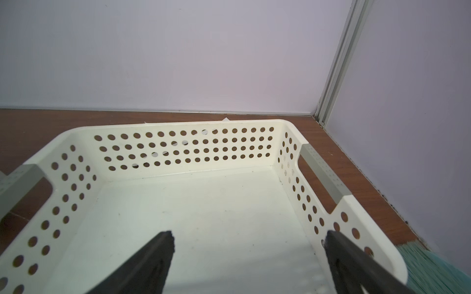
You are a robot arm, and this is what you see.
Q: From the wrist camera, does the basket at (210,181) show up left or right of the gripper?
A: left
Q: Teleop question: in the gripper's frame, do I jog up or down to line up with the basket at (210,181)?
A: down
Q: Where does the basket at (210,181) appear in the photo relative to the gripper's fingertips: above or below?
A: above
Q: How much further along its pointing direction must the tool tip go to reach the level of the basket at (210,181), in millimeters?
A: 155 mm
